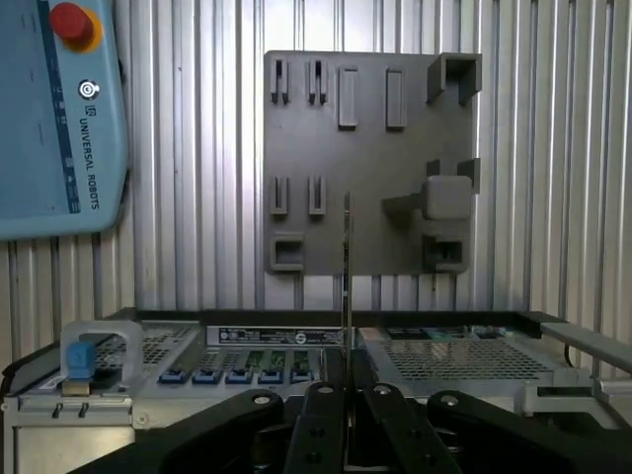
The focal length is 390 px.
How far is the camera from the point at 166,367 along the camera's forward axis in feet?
0.863

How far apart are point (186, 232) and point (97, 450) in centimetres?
20.5

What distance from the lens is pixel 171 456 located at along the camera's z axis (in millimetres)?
77

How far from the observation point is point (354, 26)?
1.256ft

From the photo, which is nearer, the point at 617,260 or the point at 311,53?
the point at 311,53

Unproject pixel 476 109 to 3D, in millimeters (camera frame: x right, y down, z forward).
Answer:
(164, -135, 394)

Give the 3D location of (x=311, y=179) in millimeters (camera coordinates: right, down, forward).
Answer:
(-4, -60, 374)

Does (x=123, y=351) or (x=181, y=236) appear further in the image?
(x=181, y=236)

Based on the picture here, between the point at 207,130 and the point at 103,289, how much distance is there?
18.7 cm

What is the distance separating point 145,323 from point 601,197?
0.483 m

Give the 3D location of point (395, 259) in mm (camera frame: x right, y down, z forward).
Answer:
(80, 18, 391)

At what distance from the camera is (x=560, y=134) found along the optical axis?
0.401 meters

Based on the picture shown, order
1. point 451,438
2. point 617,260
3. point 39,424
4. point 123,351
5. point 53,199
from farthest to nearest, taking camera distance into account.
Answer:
point 617,260 → point 53,199 → point 123,351 → point 39,424 → point 451,438

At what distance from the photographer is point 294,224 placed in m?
0.382

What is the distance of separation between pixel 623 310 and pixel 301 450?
47.2cm

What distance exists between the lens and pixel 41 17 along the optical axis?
12.88 inches

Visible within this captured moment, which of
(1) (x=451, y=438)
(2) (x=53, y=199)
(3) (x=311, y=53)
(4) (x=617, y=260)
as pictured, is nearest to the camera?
(1) (x=451, y=438)

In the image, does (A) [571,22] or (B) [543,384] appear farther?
(A) [571,22]

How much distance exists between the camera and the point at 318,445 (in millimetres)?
79

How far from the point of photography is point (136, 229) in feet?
1.241

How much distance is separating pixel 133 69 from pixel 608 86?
483 mm

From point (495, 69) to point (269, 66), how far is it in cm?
23.0

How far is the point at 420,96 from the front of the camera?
38.1cm
